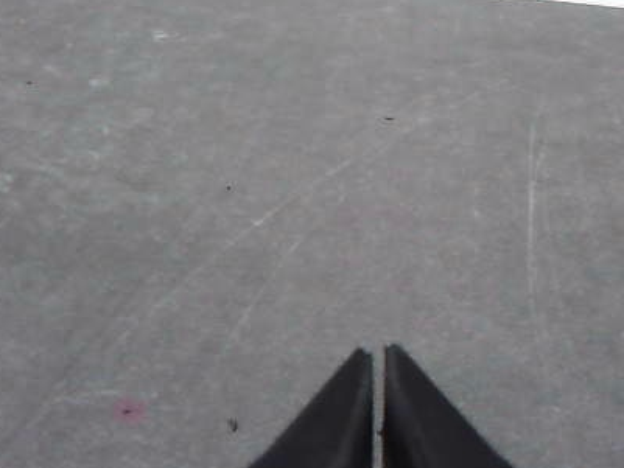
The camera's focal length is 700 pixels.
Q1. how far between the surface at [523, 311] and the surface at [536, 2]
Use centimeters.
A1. Estimated: 45.9 centimetres.

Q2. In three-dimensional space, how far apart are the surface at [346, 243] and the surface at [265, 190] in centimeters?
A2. They're about 5.9 centimetres apart.

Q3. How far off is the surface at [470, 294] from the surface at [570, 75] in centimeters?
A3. It's about 28.7 centimetres.

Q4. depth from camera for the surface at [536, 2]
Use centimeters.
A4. Around 66.1 centimetres.

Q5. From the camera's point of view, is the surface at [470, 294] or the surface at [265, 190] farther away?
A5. The surface at [265, 190] is farther.

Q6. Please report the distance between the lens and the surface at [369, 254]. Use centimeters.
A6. About 32.9 centimetres.

